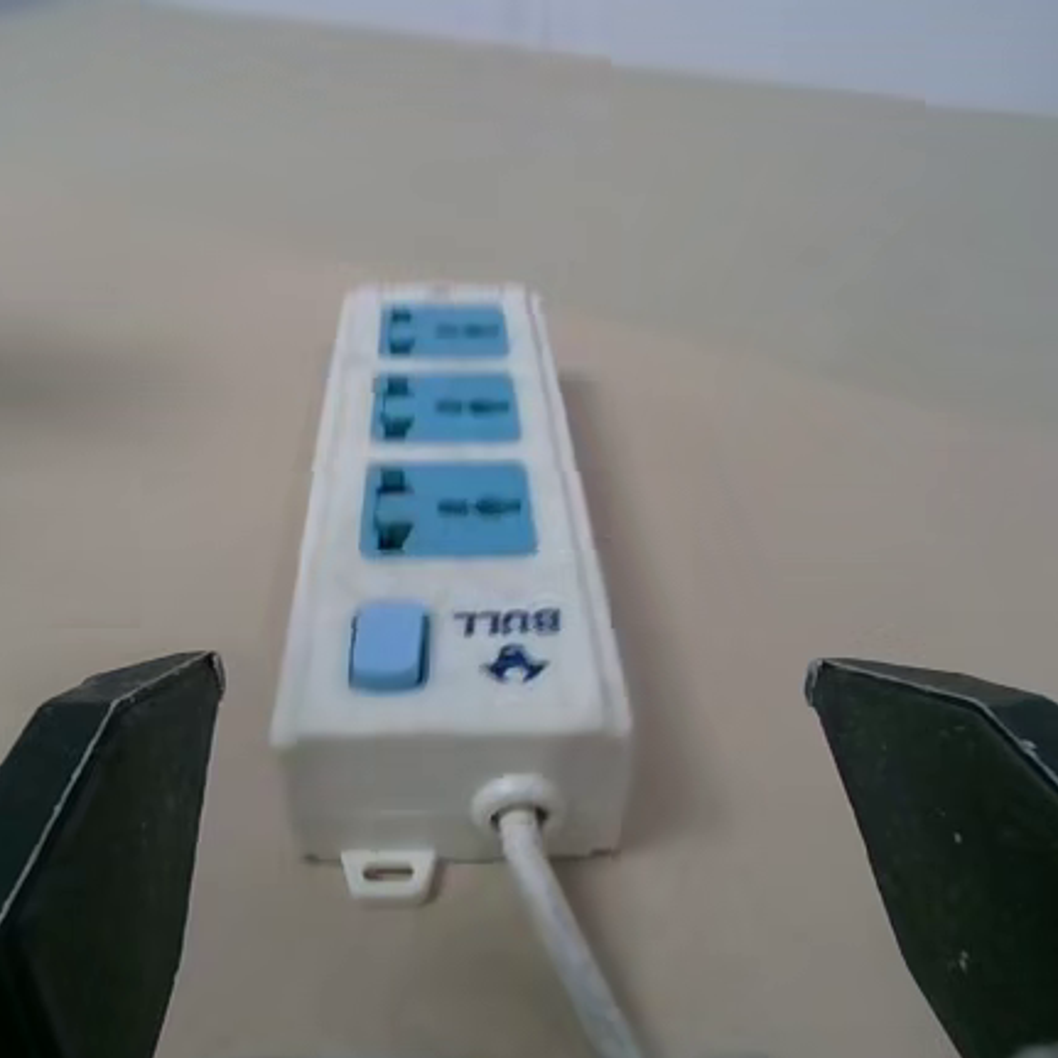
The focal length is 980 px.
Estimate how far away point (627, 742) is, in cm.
15.7
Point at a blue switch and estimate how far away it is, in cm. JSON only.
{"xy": [391, 627], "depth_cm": 16.9}
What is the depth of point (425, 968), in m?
0.162
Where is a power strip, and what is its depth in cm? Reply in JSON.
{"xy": [450, 668], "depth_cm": 16.4}
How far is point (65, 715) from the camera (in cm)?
7.4
